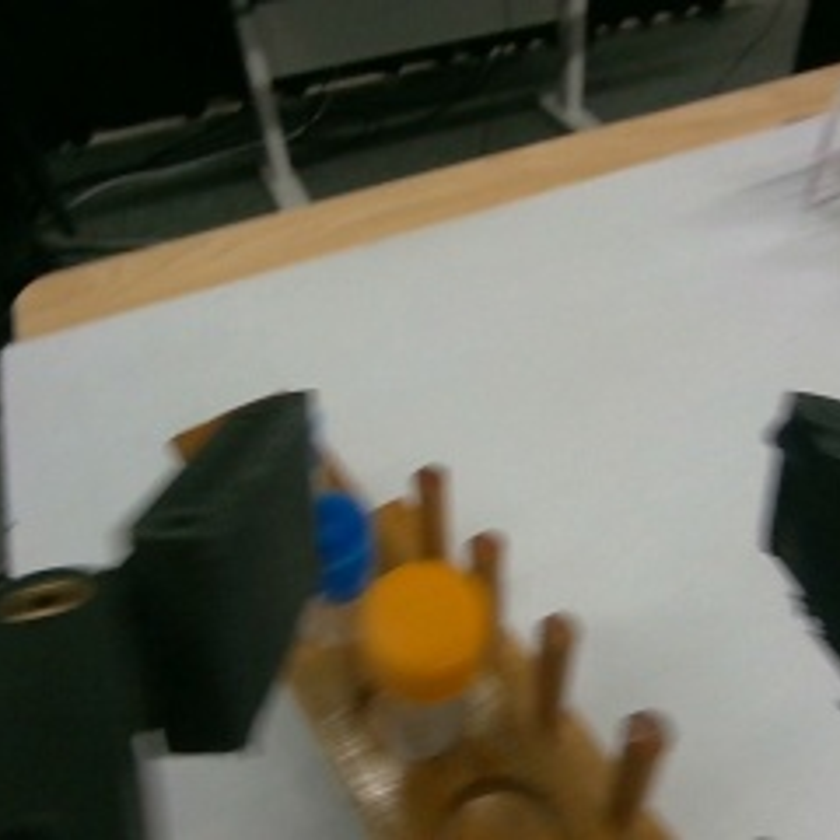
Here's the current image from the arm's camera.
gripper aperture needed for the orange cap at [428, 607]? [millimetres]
It's about 21 millimetres across.
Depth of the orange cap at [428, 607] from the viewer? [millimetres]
Roughly 126 millimetres from the viewpoint.
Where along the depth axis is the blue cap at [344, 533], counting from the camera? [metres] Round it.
About 0.14 metres.
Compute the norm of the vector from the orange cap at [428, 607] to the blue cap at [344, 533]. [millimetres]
Best guess: 24 millimetres.
